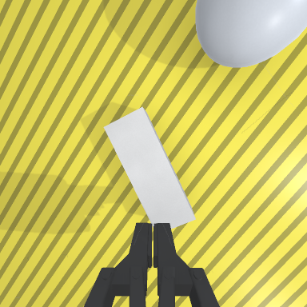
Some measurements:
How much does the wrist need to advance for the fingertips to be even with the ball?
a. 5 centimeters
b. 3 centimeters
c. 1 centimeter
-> b
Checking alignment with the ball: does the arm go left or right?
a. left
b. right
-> b
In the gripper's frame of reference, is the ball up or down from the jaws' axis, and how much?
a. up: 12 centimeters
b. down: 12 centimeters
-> a
